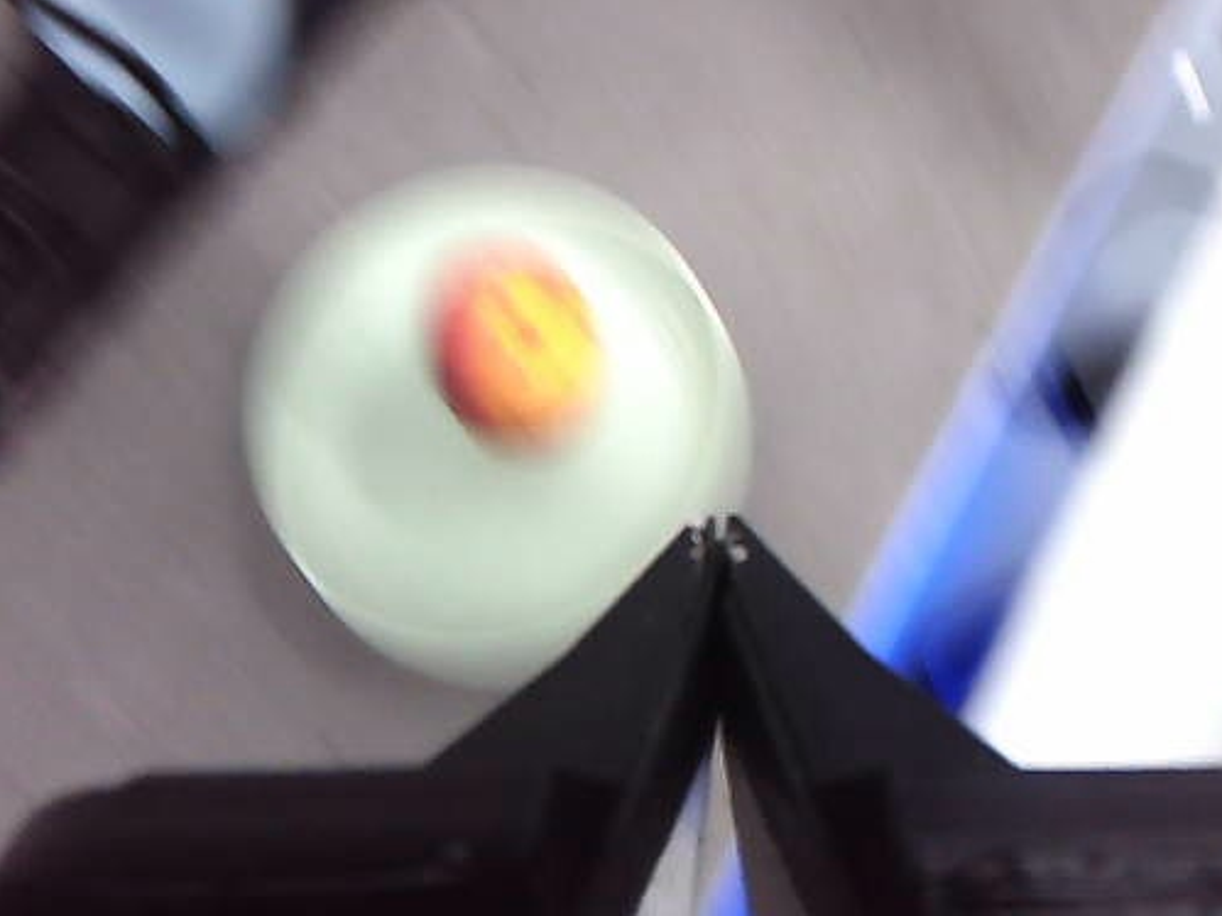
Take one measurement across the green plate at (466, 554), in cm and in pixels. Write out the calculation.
Real span: about 20.6 cm
Edges: (297, 562), (678, 254)
Span in pixels = sqrt((678 - 297)^2 + (562 - 254)^2) = 490 px
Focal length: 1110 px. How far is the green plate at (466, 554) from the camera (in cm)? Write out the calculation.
Depth = focal length * real span / span in pixels = 1110 * 20.6 / 490 = 46.7 cm
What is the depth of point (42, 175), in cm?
53.8
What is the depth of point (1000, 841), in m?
0.053
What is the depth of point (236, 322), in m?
0.520
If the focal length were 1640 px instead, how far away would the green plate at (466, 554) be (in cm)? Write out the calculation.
Depth = focal length * real span / span in pixels = 1640 * 20.6 / 490 = 68.9 cm
